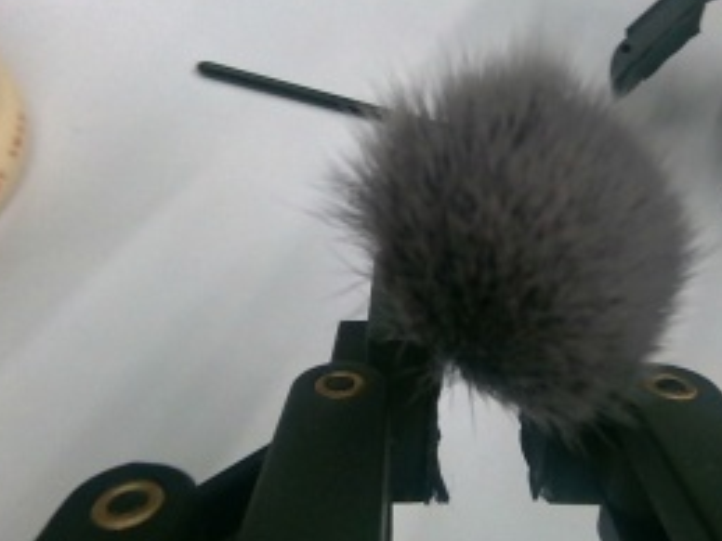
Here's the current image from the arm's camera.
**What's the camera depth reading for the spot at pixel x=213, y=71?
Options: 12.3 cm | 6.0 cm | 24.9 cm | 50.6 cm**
24.9 cm

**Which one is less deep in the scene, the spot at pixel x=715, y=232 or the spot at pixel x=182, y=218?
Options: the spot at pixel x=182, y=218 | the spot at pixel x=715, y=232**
the spot at pixel x=182, y=218

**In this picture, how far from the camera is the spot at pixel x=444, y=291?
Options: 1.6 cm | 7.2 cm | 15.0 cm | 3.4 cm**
7.2 cm

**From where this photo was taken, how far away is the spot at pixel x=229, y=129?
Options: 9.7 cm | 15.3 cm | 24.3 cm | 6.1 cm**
24.3 cm

